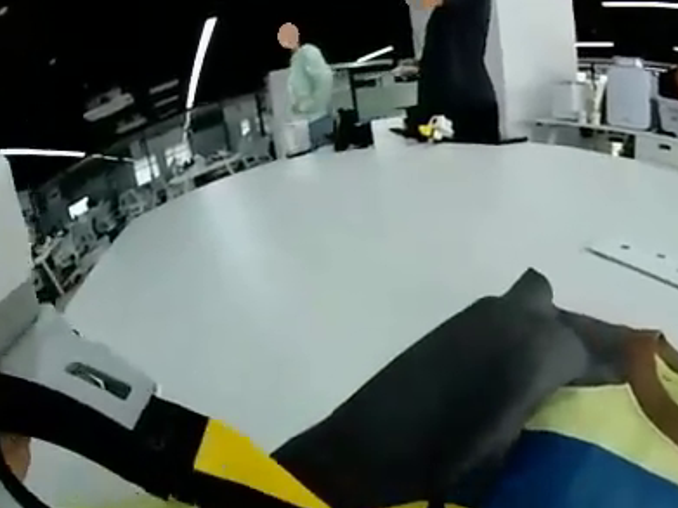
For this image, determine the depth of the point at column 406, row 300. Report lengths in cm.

Roughly 25.0 centimetres

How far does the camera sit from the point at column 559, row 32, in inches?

Roughly 92.4 inches

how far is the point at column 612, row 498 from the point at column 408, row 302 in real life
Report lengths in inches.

Roughly 7.2 inches

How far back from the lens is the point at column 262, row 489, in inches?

Roughly 3.6 inches

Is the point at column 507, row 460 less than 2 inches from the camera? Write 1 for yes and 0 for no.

0

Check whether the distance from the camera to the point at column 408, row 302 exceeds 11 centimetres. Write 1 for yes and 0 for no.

1

